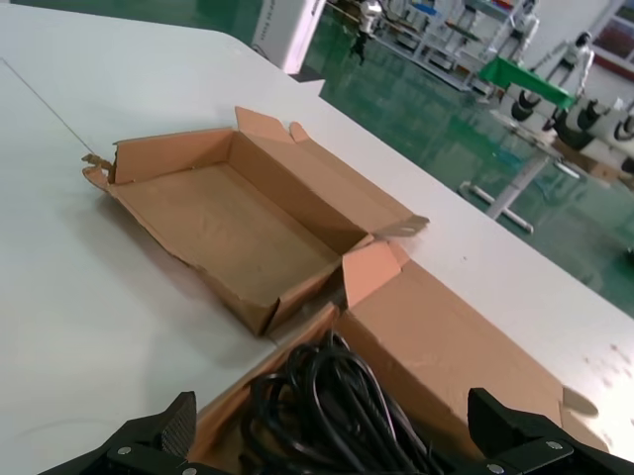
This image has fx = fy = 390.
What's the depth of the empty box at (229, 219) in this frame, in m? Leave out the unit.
0.452
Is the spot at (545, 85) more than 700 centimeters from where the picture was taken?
nope
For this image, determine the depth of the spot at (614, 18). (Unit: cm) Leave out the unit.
342.2
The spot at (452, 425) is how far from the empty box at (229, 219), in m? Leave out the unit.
0.308
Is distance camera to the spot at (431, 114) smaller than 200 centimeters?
nope
